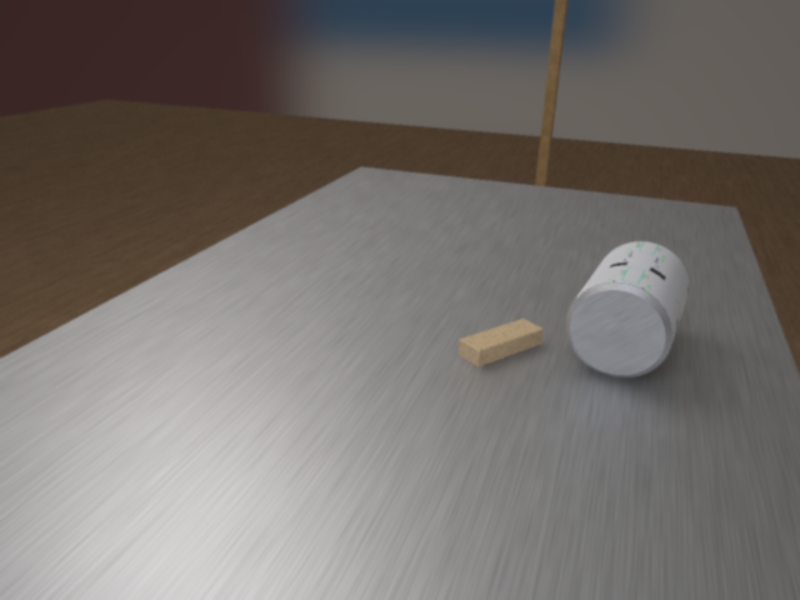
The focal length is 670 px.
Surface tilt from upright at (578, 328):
0°
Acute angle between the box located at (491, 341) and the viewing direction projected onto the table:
54°
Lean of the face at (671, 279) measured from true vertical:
46°
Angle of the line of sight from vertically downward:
66°
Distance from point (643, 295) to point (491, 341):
11 centimeters
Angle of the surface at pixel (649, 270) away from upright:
74°
